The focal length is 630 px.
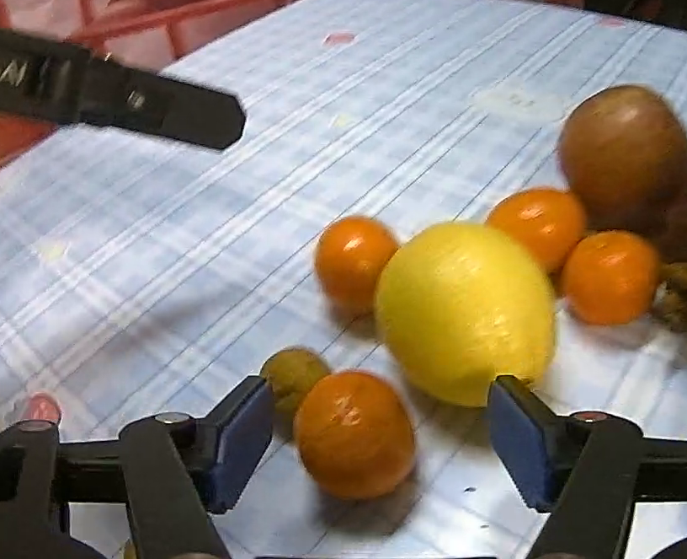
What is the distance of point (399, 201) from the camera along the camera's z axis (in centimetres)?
30.4

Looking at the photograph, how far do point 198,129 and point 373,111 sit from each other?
0.719 ft

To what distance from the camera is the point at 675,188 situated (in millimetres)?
223

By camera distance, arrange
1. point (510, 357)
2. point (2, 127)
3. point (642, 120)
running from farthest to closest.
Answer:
point (2, 127) > point (642, 120) > point (510, 357)

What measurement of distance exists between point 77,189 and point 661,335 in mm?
340

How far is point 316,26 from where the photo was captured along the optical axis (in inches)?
20.45

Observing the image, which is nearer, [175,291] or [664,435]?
[664,435]

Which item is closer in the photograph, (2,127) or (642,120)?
(642,120)

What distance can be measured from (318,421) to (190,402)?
0.08 metres

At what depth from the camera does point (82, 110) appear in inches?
5.44

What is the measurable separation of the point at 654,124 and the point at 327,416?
0.544 feet

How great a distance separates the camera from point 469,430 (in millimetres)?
201

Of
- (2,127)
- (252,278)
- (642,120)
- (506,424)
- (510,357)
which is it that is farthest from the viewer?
(2,127)

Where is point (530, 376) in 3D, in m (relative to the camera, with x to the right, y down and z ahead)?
(0.055, 0.029, 0.178)

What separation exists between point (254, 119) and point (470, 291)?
0.26 m

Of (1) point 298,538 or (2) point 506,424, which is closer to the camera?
(2) point 506,424

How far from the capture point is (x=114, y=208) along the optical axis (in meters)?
0.35

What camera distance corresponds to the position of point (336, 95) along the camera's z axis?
0.40 meters

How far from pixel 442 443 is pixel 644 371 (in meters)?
0.08

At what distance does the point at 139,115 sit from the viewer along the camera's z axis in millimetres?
159

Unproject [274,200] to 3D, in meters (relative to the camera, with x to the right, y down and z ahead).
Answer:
(-0.036, -0.041, 0.324)

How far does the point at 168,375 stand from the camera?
0.799ft

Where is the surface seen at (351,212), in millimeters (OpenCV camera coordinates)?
(4, -32, 304)
